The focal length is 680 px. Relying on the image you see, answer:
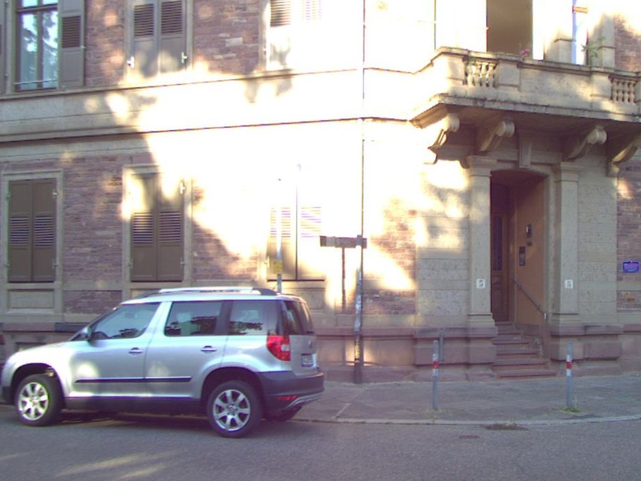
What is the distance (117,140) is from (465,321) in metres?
7.47

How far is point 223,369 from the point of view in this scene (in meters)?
7.87

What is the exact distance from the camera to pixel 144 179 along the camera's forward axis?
1331 cm

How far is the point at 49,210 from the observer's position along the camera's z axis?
13.8 m

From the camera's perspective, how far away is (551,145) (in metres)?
13.4

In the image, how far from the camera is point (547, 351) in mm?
13427

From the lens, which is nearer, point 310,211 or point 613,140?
point 310,211

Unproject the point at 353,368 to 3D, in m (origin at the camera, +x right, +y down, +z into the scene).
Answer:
(0.59, 2.20, 12.07)

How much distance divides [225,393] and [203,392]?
9.5 inches

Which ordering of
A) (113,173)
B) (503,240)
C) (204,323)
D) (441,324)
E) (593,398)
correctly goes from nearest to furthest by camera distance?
1. (204,323)
2. (593,398)
3. (441,324)
4. (113,173)
5. (503,240)

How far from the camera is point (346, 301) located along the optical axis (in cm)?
1223

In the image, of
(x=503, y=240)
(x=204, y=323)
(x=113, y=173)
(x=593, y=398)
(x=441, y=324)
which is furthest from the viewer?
(x=503, y=240)

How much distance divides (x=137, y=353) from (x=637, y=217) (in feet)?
34.9

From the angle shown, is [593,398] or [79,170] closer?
[593,398]

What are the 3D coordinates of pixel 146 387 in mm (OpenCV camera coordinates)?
(-2034, 1650, 7849)

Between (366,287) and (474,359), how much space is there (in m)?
2.40

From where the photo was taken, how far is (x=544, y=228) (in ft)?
44.9

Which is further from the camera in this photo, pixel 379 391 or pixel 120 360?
pixel 379 391

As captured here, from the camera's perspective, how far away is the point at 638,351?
1384cm

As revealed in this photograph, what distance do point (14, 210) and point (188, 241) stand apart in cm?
388

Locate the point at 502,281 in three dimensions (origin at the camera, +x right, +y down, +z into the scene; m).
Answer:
(3.88, 0.85, 14.57)

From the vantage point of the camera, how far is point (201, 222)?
12981 millimetres

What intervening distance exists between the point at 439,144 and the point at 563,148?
2667 mm
